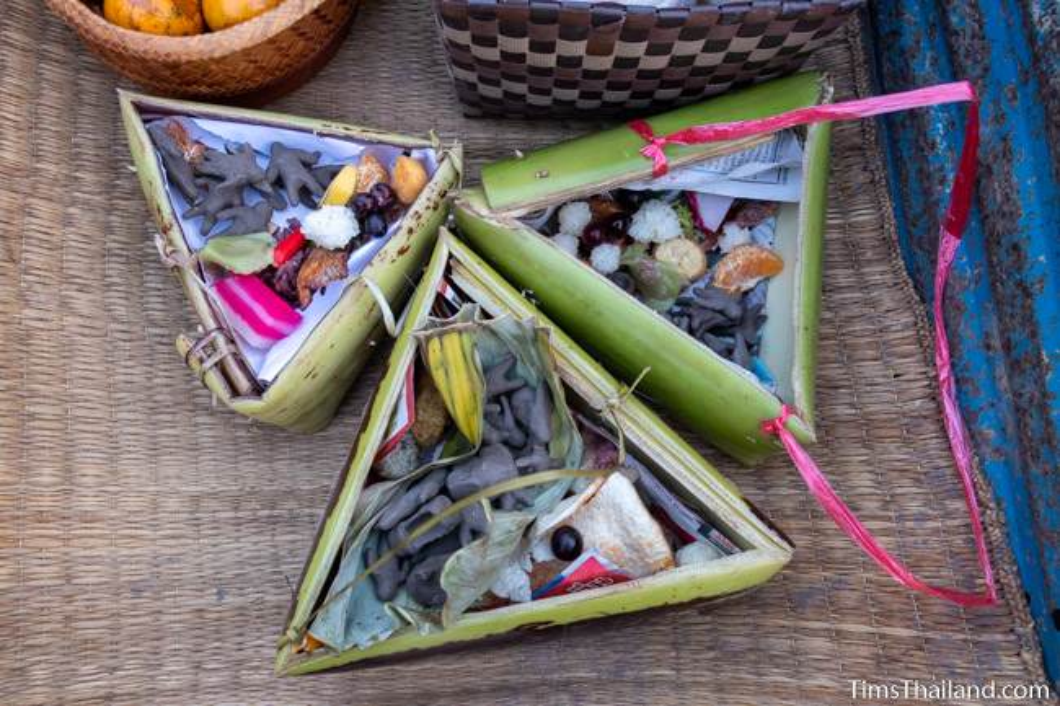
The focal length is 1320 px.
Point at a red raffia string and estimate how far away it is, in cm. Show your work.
Pixel: (938, 307)
Endpoints: (830, 106), (943, 595)
Apparent span = √((943 - 830)² + (595 - 106)²) = 502 px
Physical span ≈ 30.3 cm
Depth = focal length · physical span / apparent span = 1320 · 30.3 / 502 = 79.7 cm
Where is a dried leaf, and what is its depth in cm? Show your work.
Pixel: (481, 563)
Endpoints: (442, 623), (521, 512)
Apparent span = √((521 - 442)² + (623 - 512)²) = 136 px
Physical span ≈ 7.6 cm
Depth = focal length · physical span / apparent span = 1320 · 7.6 / 136 = 73.8 cm
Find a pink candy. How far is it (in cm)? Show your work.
Pixel: (255, 310)
Endpoints: (217, 281), (289, 335)
Apparent span = √((289 - 217)² + (335 - 281)²) = 90 px
Physical span ≈ 5.5 cm
Depth = focal length · physical span / apparent span = 1320 · 5.5 / 90 = 80.7 cm
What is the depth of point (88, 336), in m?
0.86
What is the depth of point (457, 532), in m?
0.78
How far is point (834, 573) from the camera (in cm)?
84.3
